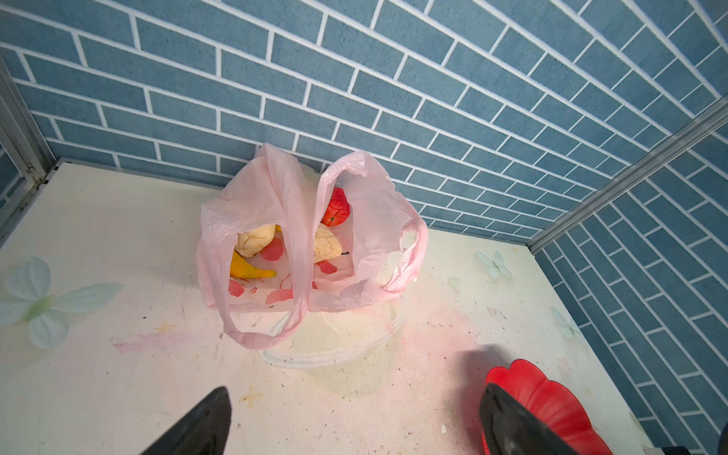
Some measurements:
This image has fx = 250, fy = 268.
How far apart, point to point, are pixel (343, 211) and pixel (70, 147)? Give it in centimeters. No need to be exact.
about 45 centimeters
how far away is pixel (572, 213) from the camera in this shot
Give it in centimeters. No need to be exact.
about 78 centimeters
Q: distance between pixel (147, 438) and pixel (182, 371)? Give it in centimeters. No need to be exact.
about 6 centimeters
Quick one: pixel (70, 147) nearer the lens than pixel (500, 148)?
yes
